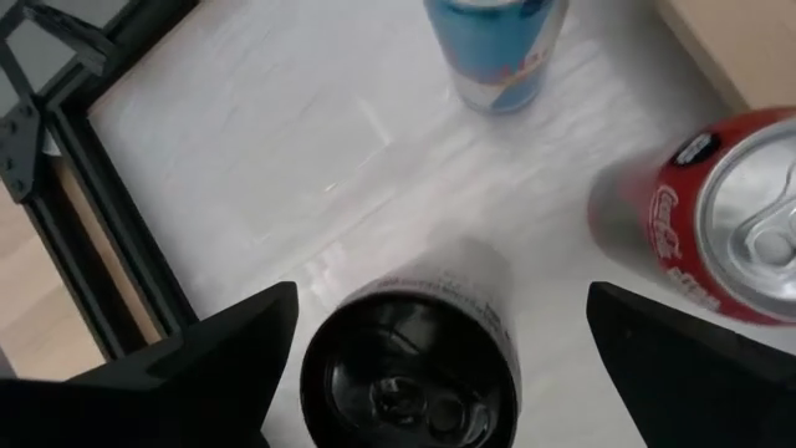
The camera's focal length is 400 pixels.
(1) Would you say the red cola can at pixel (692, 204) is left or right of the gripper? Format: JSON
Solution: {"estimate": "right"}
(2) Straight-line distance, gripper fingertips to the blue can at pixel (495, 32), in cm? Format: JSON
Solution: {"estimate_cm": 8.4}
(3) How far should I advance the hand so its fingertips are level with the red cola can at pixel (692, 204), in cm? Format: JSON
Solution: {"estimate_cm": 1.1}
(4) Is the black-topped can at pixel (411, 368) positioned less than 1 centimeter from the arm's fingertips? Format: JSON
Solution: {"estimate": false}
